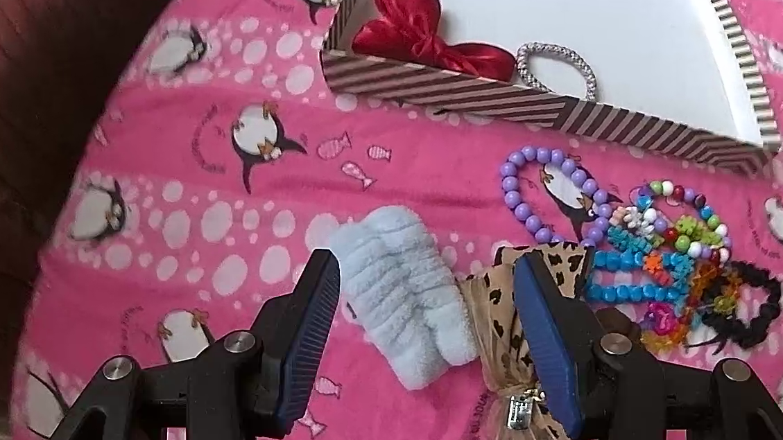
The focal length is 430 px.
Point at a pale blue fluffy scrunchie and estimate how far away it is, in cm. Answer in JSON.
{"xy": [403, 298], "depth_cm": 17.5}
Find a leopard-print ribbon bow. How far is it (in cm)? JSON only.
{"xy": [517, 374], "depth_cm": 17.0}
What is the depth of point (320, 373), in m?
0.187
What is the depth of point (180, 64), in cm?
26.7
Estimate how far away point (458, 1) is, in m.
0.317
